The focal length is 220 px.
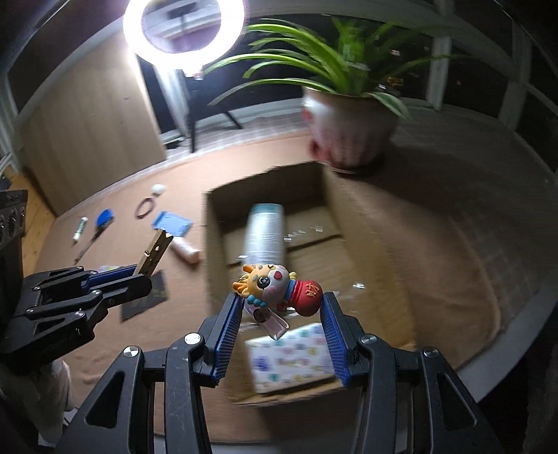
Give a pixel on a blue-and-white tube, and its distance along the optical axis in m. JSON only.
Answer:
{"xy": [265, 234], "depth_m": 0.258}

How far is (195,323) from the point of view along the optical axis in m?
0.239

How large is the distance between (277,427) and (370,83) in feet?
1.429

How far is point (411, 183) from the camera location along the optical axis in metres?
0.327

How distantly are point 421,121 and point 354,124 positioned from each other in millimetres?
451

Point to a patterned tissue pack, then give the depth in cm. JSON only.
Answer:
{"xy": [289, 356], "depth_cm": 17.5}

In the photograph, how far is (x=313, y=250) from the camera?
27.1 centimetres

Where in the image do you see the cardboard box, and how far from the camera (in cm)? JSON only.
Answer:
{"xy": [213, 251], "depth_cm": 24.1}

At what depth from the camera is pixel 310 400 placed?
0.578ft

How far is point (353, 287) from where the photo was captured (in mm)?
236

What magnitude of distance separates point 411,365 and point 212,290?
18.1 centimetres

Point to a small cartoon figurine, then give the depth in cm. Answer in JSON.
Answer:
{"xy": [276, 288], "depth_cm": 11.0}

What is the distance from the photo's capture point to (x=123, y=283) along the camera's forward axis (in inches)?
5.06

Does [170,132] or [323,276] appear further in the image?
[170,132]

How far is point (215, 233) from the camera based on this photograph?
268 mm

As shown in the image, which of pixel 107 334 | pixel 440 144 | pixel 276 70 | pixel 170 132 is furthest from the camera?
pixel 170 132

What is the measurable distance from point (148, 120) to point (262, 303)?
0.542 metres

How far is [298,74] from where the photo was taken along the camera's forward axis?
491 mm

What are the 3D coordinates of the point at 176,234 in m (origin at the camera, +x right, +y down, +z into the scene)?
(-0.166, -0.013, 0.318)

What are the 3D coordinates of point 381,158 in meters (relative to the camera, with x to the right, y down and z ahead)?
(0.201, -0.167, 0.370)

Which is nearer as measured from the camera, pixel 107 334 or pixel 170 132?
pixel 107 334
